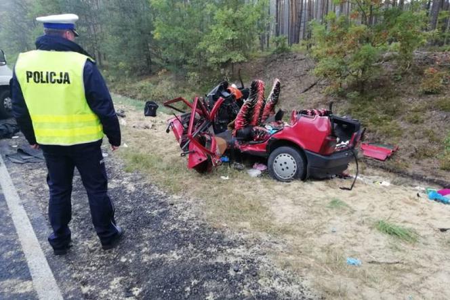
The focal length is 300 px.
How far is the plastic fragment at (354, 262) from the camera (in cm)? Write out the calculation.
Edge pixels: (346, 260), (361, 263)
True size: about 14.6 cm
Apparent size = sqrt((361 - 346)^2 + (263 - 260)^2) = 15 px
Distance from the camera = focal length * true size / apparent size = 300 * 14.6 / 15 = 292.0 cm
